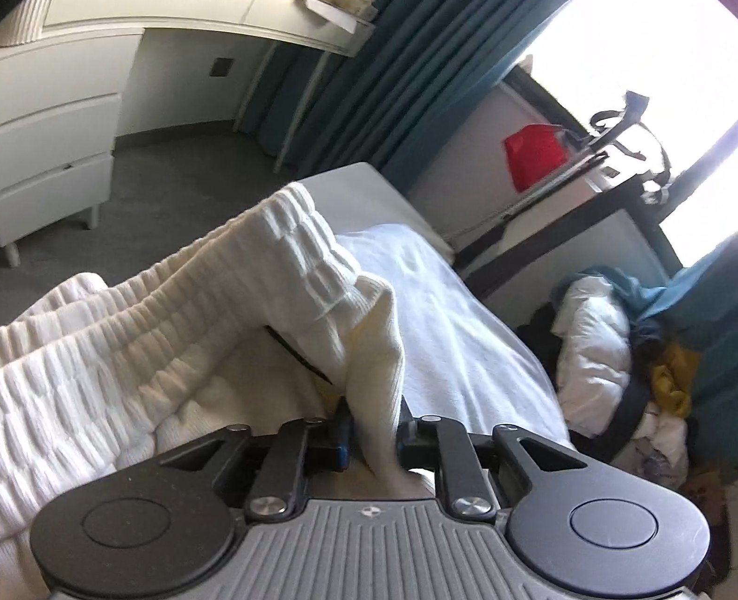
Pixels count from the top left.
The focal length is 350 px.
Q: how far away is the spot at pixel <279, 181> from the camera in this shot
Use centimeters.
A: It's about 146.2 centimeters away.
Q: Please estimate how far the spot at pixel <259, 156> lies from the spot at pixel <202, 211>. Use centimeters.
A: They're about 52.2 centimeters apart.
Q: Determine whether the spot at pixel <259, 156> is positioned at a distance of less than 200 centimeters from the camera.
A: yes
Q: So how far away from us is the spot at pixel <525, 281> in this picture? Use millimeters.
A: About 1231 millimeters from the camera.
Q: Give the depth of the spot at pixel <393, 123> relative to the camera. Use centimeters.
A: About 126.7 centimeters from the camera.
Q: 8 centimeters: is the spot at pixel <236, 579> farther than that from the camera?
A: no
